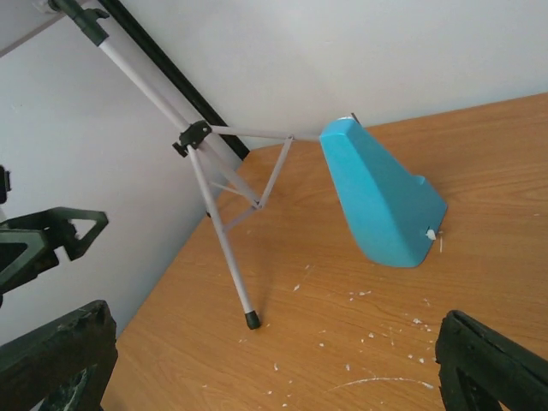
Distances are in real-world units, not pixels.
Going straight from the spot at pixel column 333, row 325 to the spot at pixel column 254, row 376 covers 5.2 inches.
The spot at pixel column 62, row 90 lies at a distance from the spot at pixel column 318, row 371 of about 30.4 inches.
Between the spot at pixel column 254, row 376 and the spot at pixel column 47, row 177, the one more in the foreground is the spot at pixel column 254, row 376.
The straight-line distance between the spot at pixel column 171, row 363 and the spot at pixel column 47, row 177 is 18.9 inches.
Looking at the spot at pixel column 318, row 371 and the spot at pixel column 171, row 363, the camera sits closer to the spot at pixel column 318, row 371.
